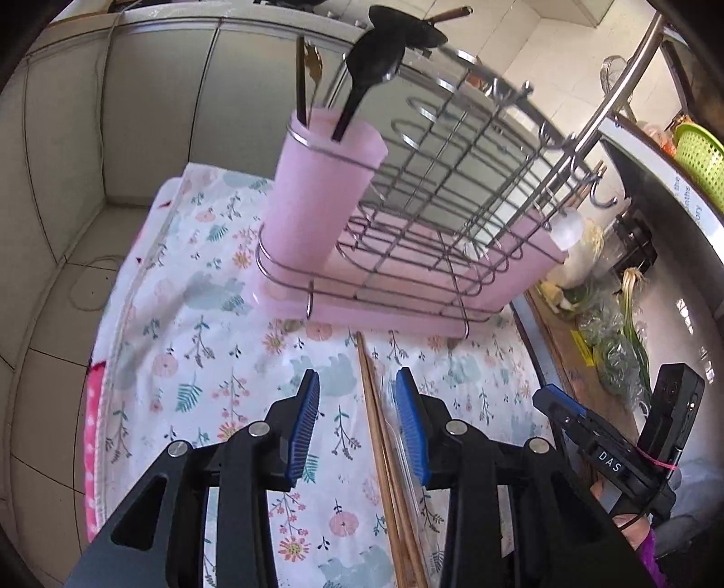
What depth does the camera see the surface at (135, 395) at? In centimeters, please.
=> Approximately 14.7 centimeters.
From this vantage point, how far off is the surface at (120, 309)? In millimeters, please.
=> Roughly 162 millimeters.
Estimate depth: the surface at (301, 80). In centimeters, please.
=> Looks like 10.9 centimeters.
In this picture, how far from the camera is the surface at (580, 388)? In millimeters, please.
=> About 349 millimeters.
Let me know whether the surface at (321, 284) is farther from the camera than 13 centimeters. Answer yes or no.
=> Yes.
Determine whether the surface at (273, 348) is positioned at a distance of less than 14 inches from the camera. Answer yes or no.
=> Yes.
